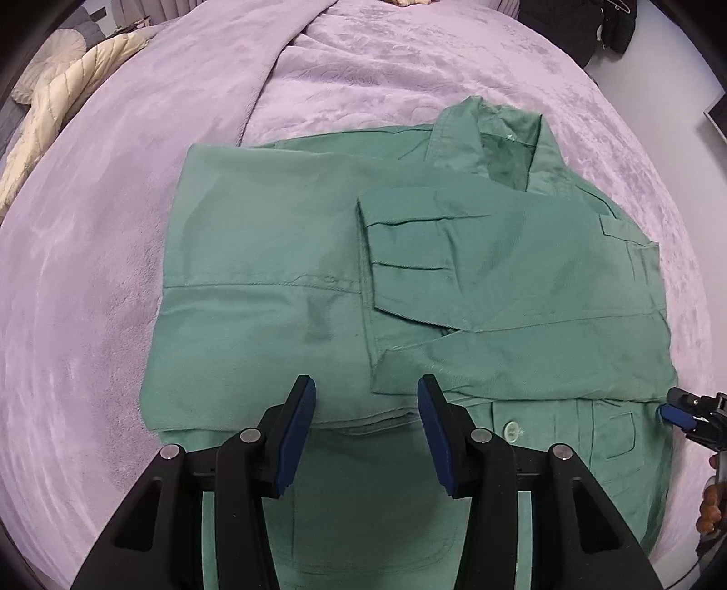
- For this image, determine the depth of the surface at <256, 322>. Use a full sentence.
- The z-distance from the camera to the surface at <256, 322> is 15.3 cm.
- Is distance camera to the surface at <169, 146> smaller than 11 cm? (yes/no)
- no
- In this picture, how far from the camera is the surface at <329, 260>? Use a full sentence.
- The camera is separated from the surface at <329, 260> by 16.5 cm.
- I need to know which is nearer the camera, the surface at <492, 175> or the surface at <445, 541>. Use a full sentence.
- Of the surface at <445, 541> and the surface at <492, 175>, the one nearer the lens is the surface at <445, 541>.
